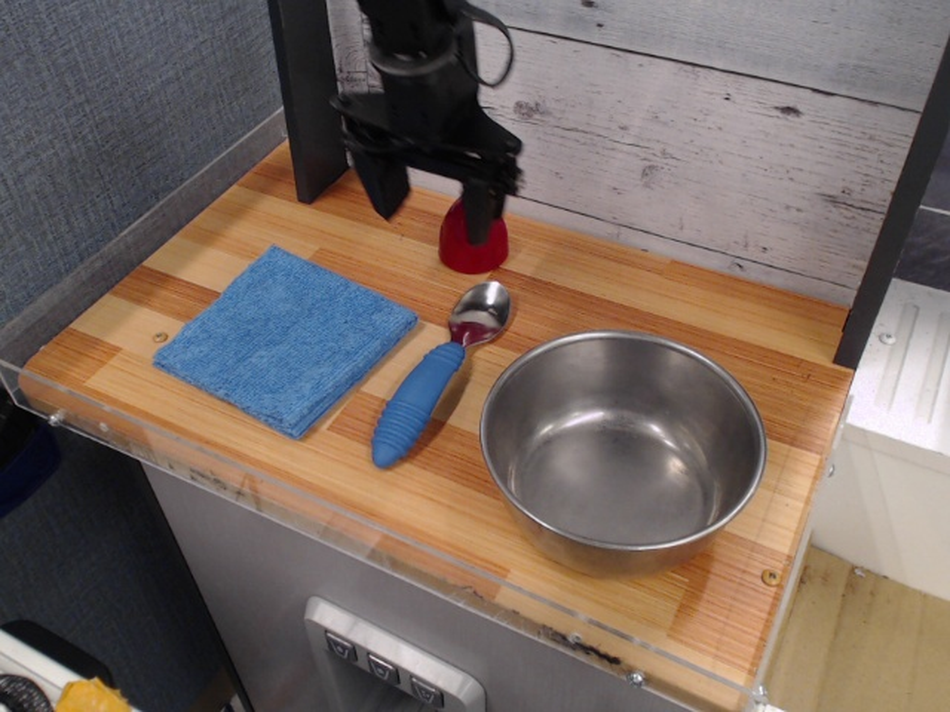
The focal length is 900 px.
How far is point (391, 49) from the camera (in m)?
0.396
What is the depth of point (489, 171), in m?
0.437
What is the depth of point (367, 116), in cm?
44.7
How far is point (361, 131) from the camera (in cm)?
45.9
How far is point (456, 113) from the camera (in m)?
0.436
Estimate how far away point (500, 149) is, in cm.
42.6
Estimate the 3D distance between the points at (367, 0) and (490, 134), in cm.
8.7
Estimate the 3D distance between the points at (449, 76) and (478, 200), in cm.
6.2
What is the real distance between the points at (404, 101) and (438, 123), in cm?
1.9
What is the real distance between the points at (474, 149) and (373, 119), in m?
0.056
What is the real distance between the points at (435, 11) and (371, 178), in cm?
10.9
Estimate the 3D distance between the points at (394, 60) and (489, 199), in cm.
8.2
